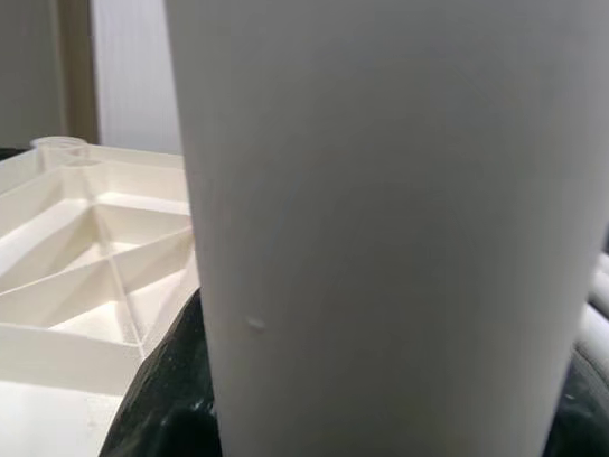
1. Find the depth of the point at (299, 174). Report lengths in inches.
1.8
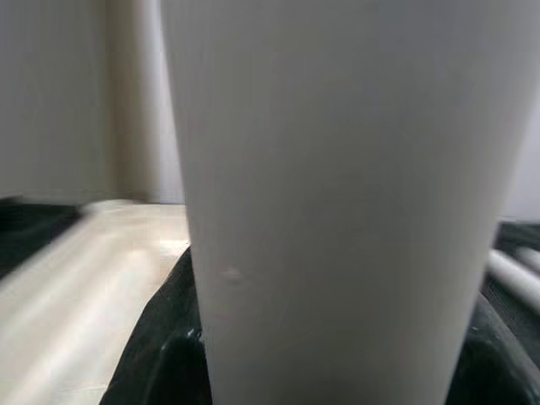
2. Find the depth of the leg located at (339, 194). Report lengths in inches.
2.0
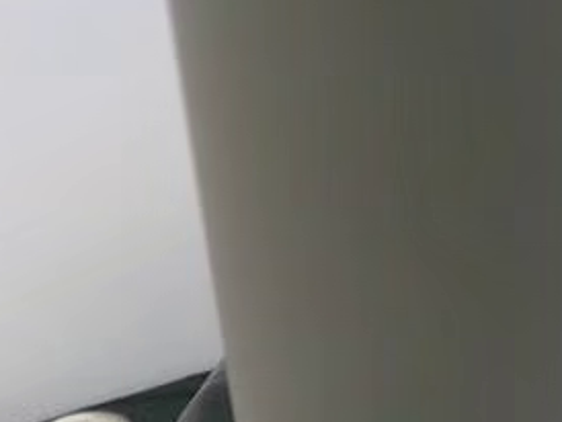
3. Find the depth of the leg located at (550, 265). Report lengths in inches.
1.8
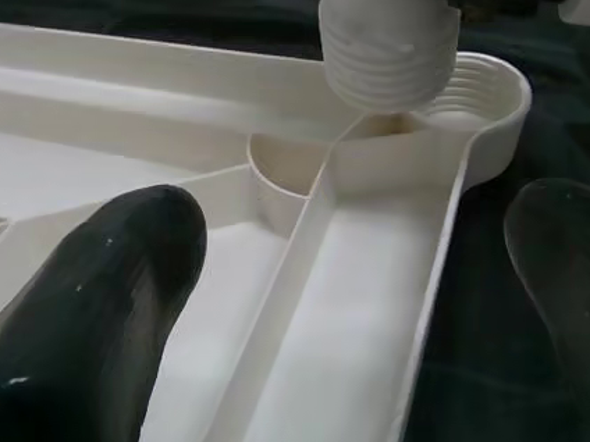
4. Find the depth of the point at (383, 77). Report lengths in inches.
6.6
